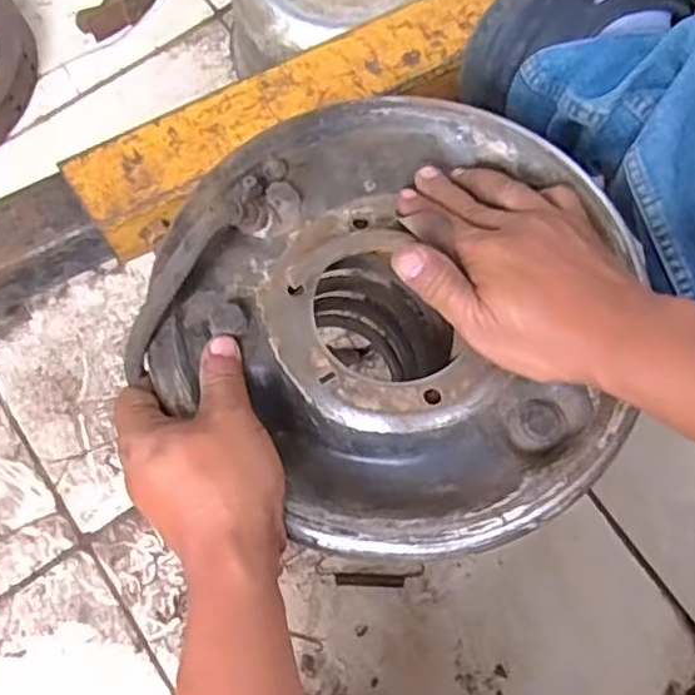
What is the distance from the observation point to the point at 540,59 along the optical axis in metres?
0.521

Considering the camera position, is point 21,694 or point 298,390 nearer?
point 298,390

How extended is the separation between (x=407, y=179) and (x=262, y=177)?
0.287 ft

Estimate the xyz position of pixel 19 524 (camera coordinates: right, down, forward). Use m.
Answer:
(-0.303, 0.163, 0.665)

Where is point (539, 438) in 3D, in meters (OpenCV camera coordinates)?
(0.102, 0.049, 0.398)

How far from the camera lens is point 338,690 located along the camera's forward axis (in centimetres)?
62.9

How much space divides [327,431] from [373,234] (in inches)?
4.40

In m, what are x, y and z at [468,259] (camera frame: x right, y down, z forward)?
(0.062, -0.045, 0.380)

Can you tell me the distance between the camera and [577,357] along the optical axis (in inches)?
13.63

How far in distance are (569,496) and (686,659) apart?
15.06 inches

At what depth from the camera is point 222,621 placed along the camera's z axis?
0.296 m

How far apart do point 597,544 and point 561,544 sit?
0.033 meters

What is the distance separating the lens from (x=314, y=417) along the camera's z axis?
0.397 metres

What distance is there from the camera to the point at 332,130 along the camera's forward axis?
0.451 meters

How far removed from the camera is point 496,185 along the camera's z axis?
1.360 feet

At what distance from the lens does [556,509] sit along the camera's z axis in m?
0.366

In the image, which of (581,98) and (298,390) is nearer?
(298,390)

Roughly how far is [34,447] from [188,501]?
1.368 ft

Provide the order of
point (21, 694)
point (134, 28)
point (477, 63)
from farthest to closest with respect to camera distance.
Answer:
point (134, 28) > point (21, 694) > point (477, 63)

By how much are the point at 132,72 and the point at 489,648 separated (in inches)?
26.22

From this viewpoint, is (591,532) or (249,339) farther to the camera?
(591,532)

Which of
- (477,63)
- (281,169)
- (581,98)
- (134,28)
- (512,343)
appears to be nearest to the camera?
(512,343)

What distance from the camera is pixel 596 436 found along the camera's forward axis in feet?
1.238
